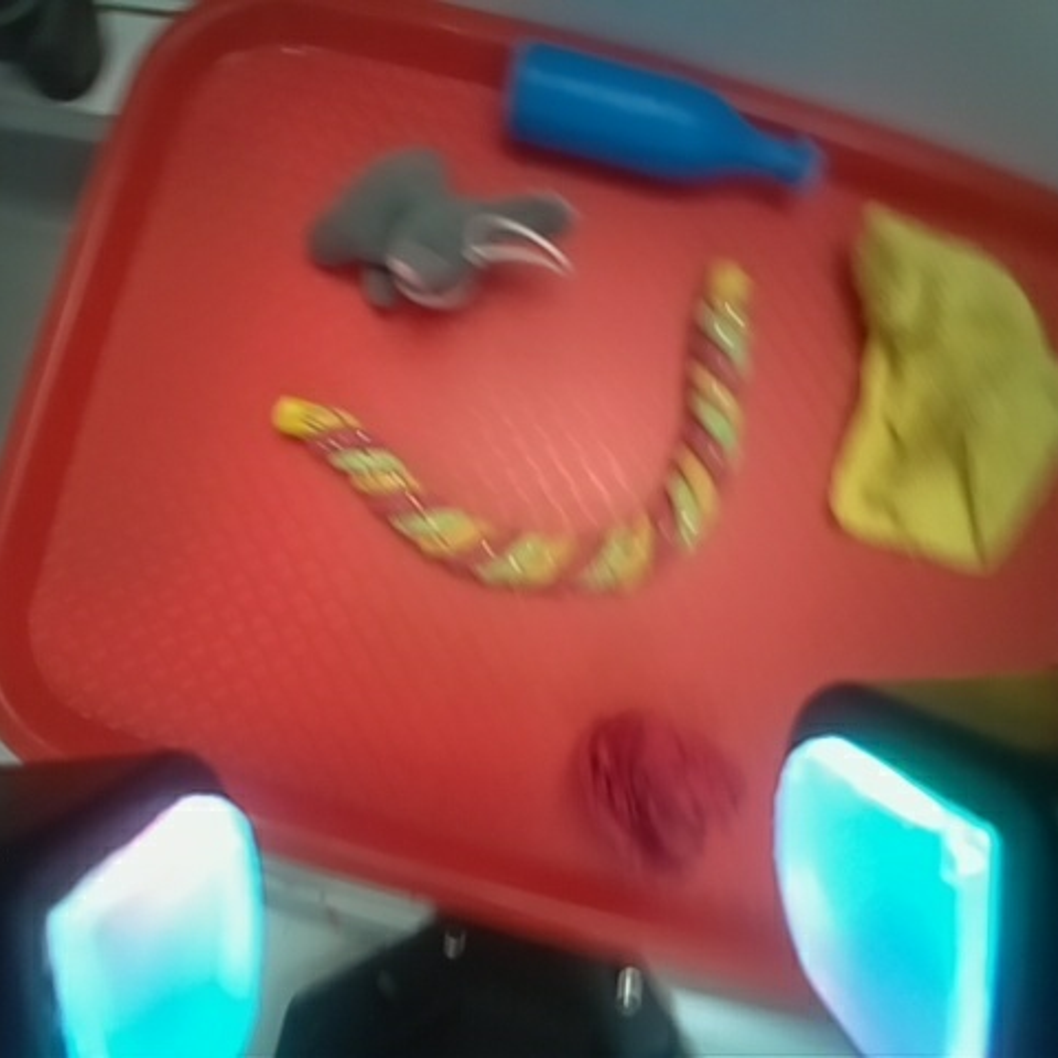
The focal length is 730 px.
1. In image coordinates, is the red tray near (181, 585) located right or left of the red cloth near (657, 783)?
A: left
B: right
A
2. in this photo, which way does the yellow cloth near (970, 413) have to slide to end up at the gray animal: right or left?
A: left
B: right
A
3. Relative to the gray animal, is the blue bottle on the left or the right in the image?
A: left
B: right
B
4. Ignoring horizontal offset, is the blue bottle down or up from the red cloth near (657, 783) in the frame?
A: down
B: up
B
5. Based on the image, is the blue bottle more than 5 cm across?
A: Yes
B: No
B
6. Would the red cloth near (657, 783) turn out too wide for fingers spreading to 6 cm?
A: Yes
B: No
B
7. Which direction on screen, down or up, brings the red cloth near (657, 783) to the red tray near (181, 585)?
A: up
B: down
A
8. Please state whether the red cloth near (657, 783) is down or up from the yellow cloth near (970, 413) in the image frame.
A: down
B: up
A
